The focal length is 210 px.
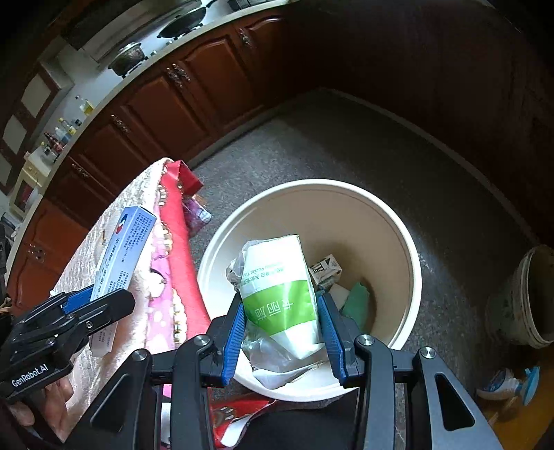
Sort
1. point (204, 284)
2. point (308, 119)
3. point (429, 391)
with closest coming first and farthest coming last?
point (429, 391) → point (204, 284) → point (308, 119)

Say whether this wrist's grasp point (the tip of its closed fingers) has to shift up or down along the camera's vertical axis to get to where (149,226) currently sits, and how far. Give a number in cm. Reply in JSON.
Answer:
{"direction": "up", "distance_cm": 4.9}

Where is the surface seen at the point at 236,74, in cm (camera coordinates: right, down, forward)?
(-25.0, -102.2, 96.1)

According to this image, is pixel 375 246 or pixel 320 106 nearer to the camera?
pixel 375 246

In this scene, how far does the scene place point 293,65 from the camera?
40.97 inches

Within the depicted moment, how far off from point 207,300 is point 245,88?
4.344 ft

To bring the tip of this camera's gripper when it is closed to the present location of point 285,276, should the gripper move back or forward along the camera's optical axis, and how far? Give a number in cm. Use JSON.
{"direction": "back", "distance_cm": 2.2}

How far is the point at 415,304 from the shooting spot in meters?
0.171

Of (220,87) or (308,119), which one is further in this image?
(308,119)

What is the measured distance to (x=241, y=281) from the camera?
111 millimetres

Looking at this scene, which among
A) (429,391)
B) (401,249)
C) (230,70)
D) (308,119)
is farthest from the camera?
(308,119)

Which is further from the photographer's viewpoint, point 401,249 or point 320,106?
point 320,106

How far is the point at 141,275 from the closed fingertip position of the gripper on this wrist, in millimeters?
147

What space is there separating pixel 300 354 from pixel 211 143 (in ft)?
4.741

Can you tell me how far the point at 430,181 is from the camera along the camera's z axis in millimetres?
691

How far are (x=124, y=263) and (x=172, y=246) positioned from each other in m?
0.126

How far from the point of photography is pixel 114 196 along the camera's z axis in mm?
1122

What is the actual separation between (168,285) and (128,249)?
0.086 metres

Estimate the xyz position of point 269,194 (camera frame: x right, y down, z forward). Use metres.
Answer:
(-0.012, -0.070, 0.297)

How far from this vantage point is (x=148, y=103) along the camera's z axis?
844 millimetres

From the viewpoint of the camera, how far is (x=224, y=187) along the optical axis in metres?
1.115

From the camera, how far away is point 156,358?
67 mm

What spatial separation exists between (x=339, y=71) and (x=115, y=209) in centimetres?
138.0

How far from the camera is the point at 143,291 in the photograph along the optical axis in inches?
6.73

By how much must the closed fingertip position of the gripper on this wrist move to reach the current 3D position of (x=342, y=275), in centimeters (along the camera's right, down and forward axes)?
(12.6, 2.6, 27.7)

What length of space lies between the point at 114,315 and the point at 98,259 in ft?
0.841

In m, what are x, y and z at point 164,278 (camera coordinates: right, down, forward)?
(-0.119, 0.036, 0.199)
